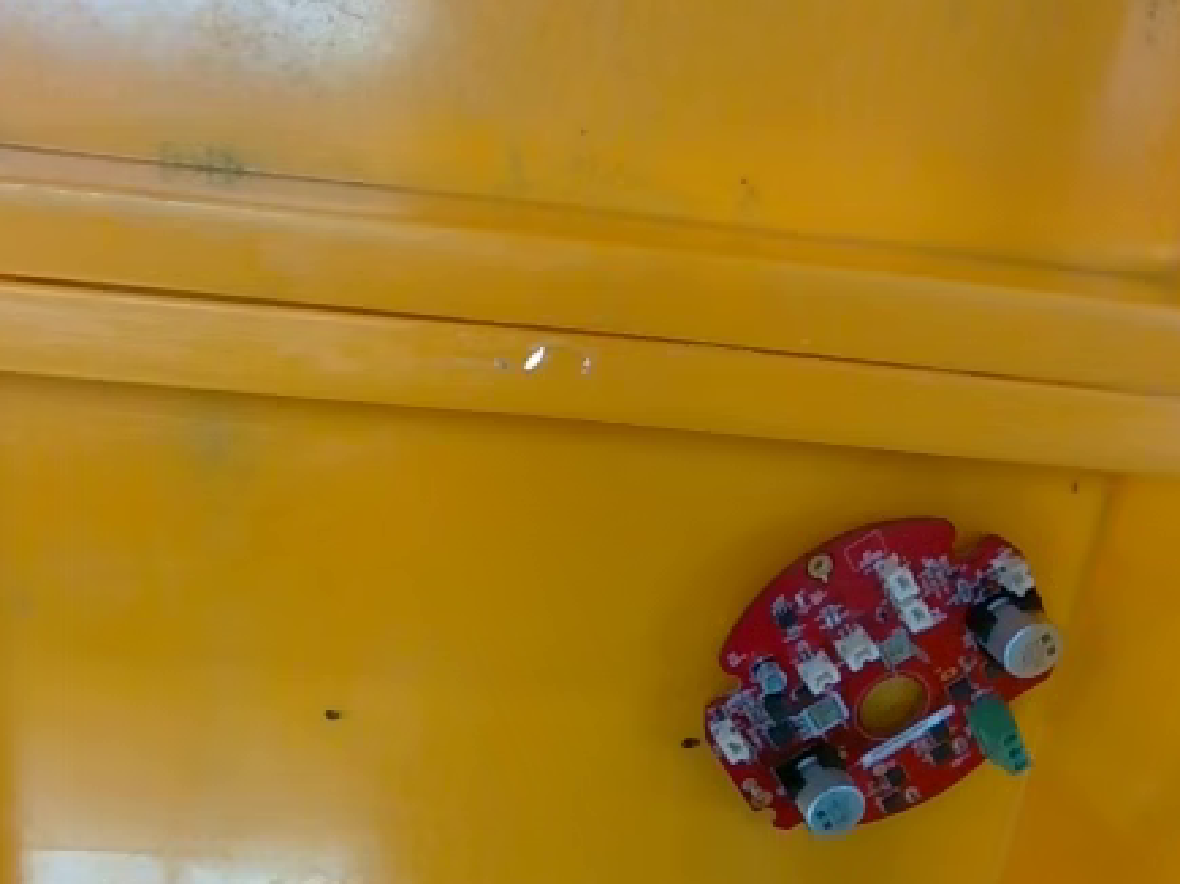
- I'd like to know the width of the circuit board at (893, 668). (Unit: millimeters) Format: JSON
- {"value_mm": 88}
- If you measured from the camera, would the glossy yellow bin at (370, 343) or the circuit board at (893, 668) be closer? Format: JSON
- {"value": "glossy yellow bin"}
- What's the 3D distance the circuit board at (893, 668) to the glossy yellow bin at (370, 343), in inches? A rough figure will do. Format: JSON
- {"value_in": 6}
